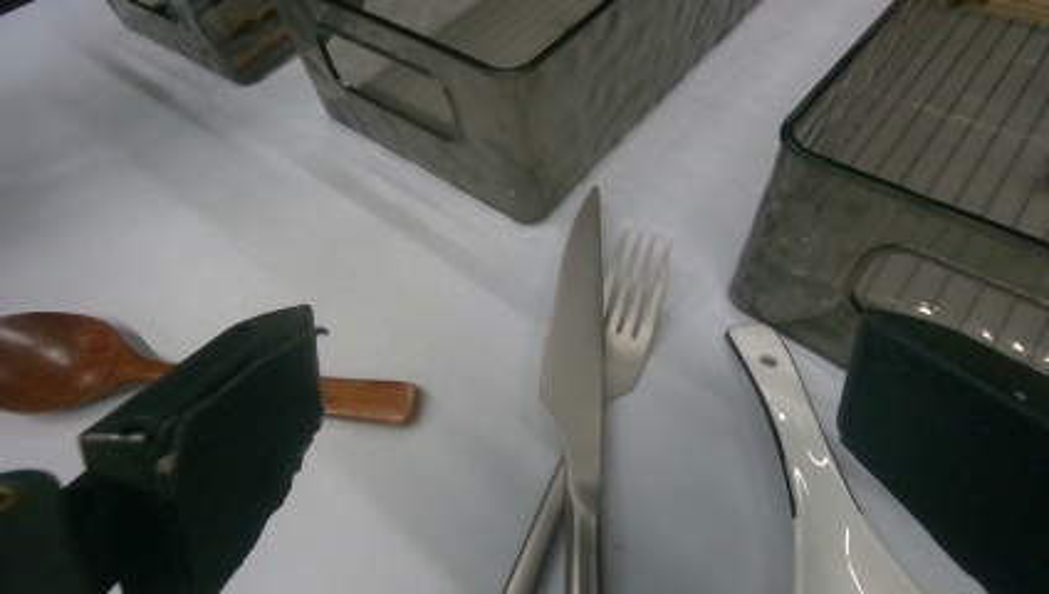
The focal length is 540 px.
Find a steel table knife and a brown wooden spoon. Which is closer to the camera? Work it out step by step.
Steel table knife: at (570, 394), depth ≈ 17.8 cm
Brown wooden spoon: at (70, 360), depth ≈ 20.6 cm
Compare the depths: 17.8 < 20.6
Closer: steel table knife
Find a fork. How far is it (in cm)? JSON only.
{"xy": [634, 285], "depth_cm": 21.1}
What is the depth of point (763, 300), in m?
0.186
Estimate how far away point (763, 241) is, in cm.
16.8
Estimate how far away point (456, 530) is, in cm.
16.8
